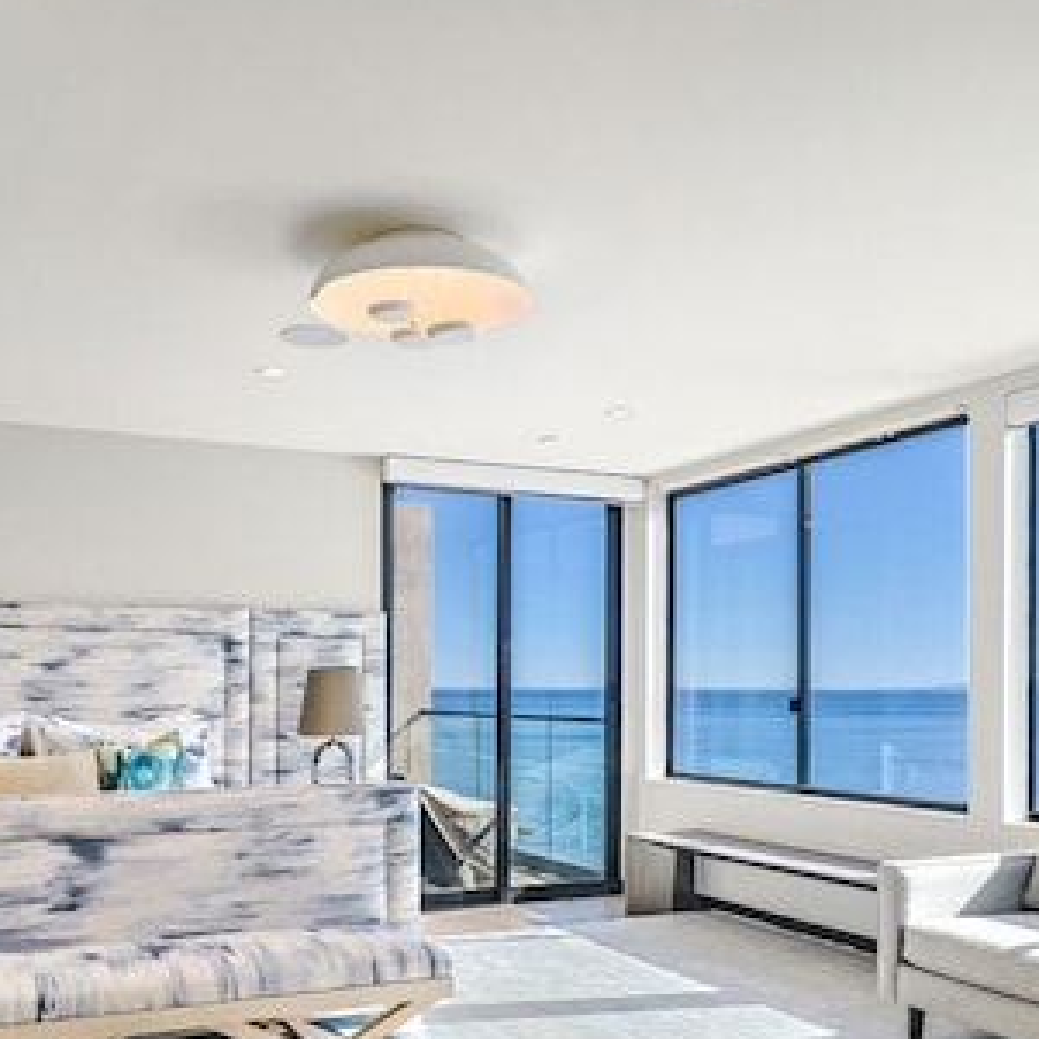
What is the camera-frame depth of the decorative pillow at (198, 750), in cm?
516.2
